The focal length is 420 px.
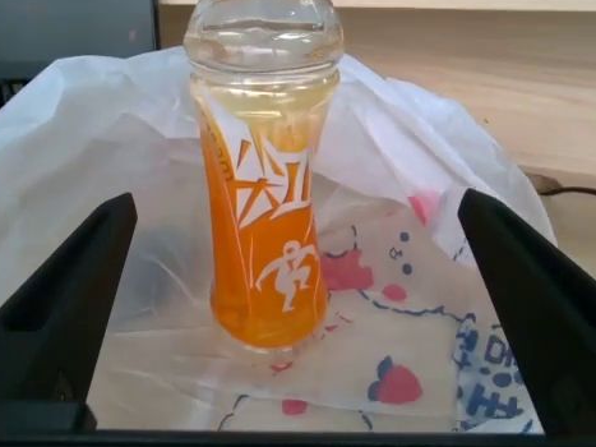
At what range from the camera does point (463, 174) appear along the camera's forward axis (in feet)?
0.88

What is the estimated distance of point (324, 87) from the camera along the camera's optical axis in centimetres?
16.8

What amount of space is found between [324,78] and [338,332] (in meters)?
0.16

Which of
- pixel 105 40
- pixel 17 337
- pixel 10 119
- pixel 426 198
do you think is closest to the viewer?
pixel 17 337

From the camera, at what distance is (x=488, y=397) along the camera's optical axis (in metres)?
0.22

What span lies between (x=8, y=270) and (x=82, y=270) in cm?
10.8

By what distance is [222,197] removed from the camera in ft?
0.61

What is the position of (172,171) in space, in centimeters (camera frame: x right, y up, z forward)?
(-7.3, 3.0, 24.0)

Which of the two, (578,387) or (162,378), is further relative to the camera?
(162,378)

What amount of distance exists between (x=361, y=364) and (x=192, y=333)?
0.332 feet

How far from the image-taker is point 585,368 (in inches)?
2.97

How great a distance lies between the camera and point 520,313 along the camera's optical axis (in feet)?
0.31

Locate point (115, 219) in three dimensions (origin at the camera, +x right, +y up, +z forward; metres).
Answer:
(-0.047, 0.001, 0.106)

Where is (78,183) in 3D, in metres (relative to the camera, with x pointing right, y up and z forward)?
(-0.110, 0.020, 0.203)

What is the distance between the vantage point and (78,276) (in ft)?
0.28

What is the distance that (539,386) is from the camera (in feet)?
0.29

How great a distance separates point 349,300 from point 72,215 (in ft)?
0.58

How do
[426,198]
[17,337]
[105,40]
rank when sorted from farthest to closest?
[105,40] → [426,198] → [17,337]

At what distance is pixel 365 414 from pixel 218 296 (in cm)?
9.7

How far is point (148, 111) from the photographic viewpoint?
20.4cm

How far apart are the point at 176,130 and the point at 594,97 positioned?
396 mm

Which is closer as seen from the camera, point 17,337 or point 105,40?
point 17,337
